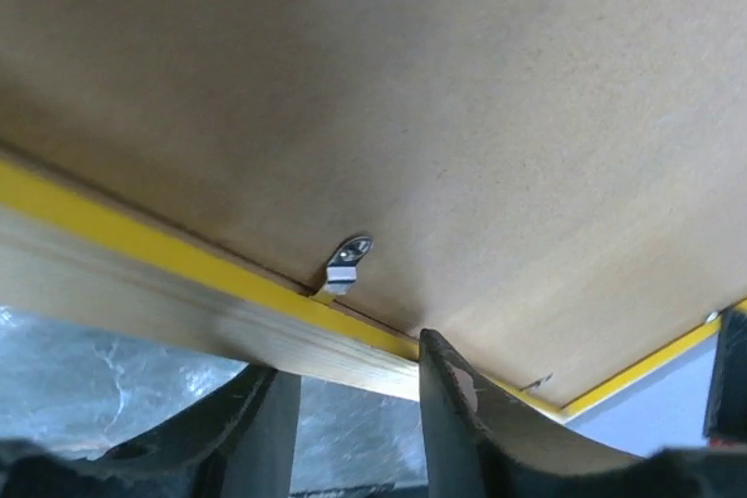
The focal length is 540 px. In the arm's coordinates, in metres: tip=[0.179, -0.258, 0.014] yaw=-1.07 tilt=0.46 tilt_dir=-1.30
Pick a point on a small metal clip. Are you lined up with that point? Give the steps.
Small metal clip: pixel (345, 259)
Going straight down, the gripper lands at: (356, 344)
Gap right in the picture ≈ 0.000 m
Gap up in the picture ≈ 0.034 m
Picture right, in the arm's axes = (cos(yaw), sin(yaw)) = (cos(-1.07), sin(-1.07)) = (0.480, -0.877)
Picture up, in the arm's axes = (-sin(yaw), cos(yaw)) = (0.877, 0.480)
Move = gap right × picture right + gap up × picture up = 0.000 × (0.480, -0.877) + 0.034 × (0.877, 0.480) = (0.030, 0.016) m
Target = tip + move = (0.179, -0.258) + (0.030, 0.016) = (0.209, -0.242) m
Distance to move = √(0.030² + 0.016²) = 0.034 m
Lined up (within 0.02 m)? 0.034 ≥ 0.02, so no
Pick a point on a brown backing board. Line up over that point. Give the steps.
Brown backing board: pixel (592, 139)
Going straight down, the gripper lands at: (356, 344)
Gap right in the picture ≈ 0.065 m
Gap up in the picture ≈ 0.045 m
Picture right, in the arm's axes = (cos(yaw), sin(yaw)) = (cos(-1.07), sin(-1.07)) = (0.480, -0.877)
Picture up, in the arm's axes = (-sin(yaw), cos(yaw)) = (0.877, 0.480)
Move = gap right × picture right + gap up × picture up = 0.065 × (0.480, -0.877) + 0.045 × (0.877, 0.480) = (0.071, -0.035) m
Target = tip + move = (0.179, -0.258) + (0.071, -0.035) = (0.250, -0.293) m
Distance to move = √(0.071² + (-0.035)²) = 0.079 m
Lined up before moving (within 0.02 m)? 0.079 ≥ 0.02, so no
